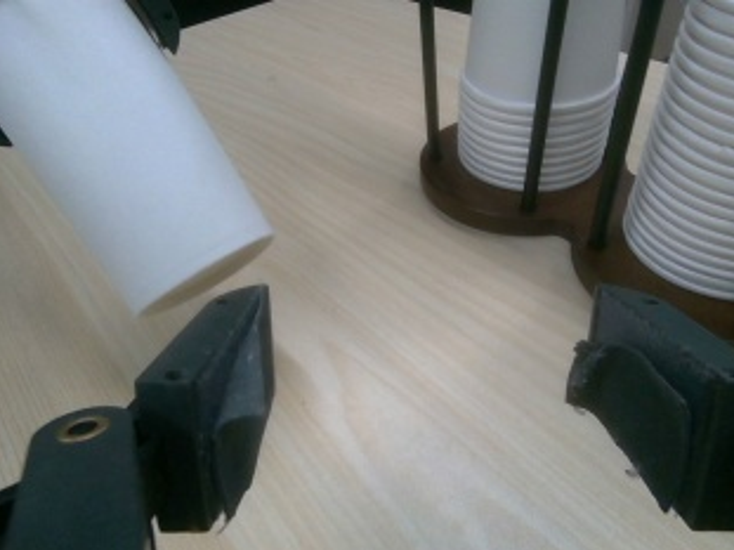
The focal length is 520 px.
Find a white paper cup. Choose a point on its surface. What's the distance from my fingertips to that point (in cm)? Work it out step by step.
Where the fingertips would meet: at (424, 313), depth ≈ 11.2 cm
White paper cup: at (62, 64), depth ≈ 13.8 cm
Forward = object depth - fingertip depth = 13.8 - 11.2 = 2.6 cm
Right of the fingertips ≈ -9.6 cm
Down from the fingertips ≈ -6.6 cm
Distance = sqrt(forward^2 + right^2 + down^2) = sqrt(2.6^2 + (-9.6)^2 + (-6.6)^2) = 11.9 cm
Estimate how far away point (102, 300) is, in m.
0.234
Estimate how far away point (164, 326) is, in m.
0.219
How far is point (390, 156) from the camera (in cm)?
30.6
